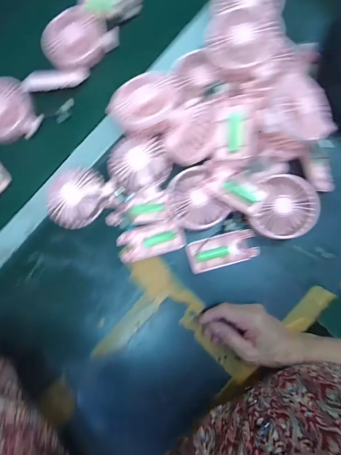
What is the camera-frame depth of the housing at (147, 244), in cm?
42.5
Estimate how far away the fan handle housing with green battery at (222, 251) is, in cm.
40.8
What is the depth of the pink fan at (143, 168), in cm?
41.8
